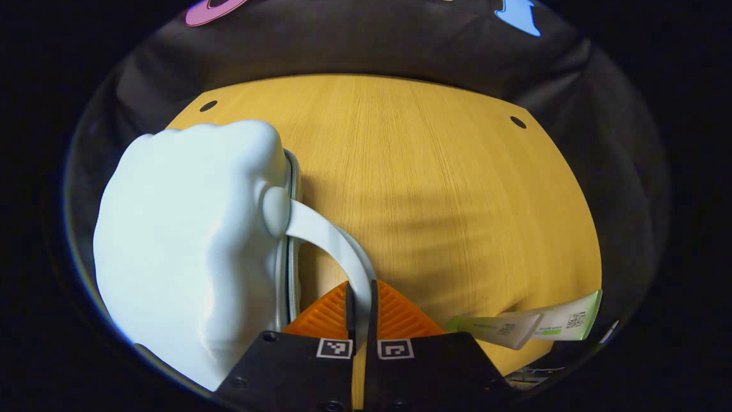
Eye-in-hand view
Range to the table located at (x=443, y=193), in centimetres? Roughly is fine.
26 cm
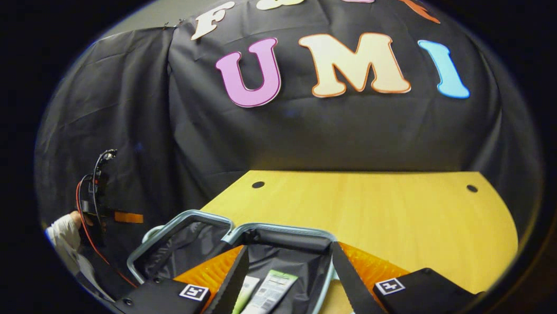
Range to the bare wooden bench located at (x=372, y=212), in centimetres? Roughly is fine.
41 cm
